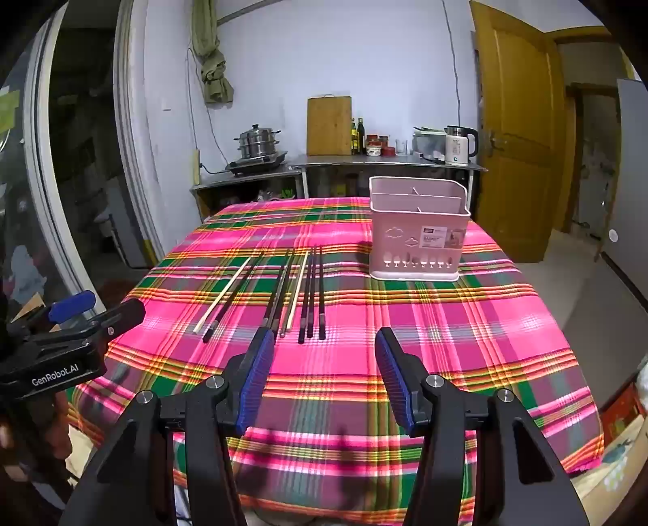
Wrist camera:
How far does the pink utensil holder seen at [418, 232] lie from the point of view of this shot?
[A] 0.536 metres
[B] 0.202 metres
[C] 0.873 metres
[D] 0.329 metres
[D] 0.329 metres
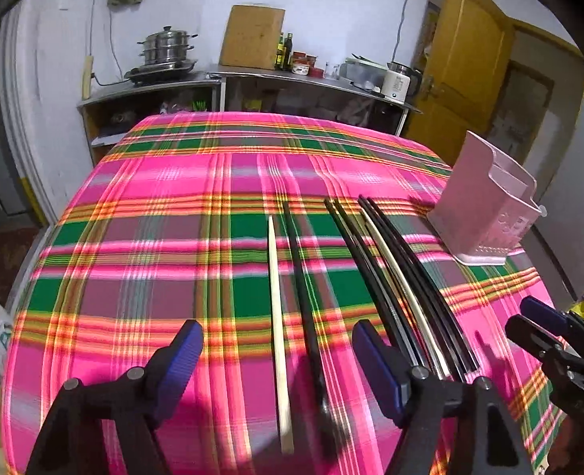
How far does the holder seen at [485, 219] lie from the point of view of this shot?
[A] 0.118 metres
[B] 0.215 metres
[B] 0.215 metres
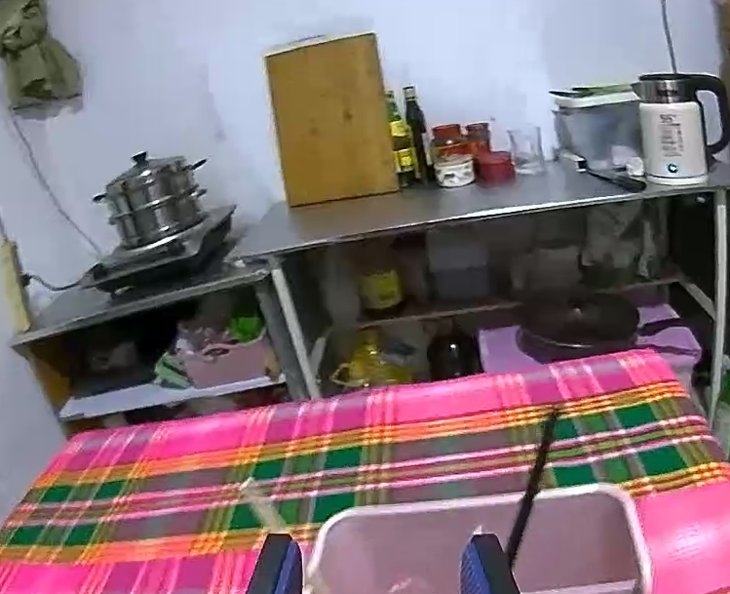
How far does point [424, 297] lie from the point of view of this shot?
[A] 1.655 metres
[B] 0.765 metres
[A] 1.655 metres
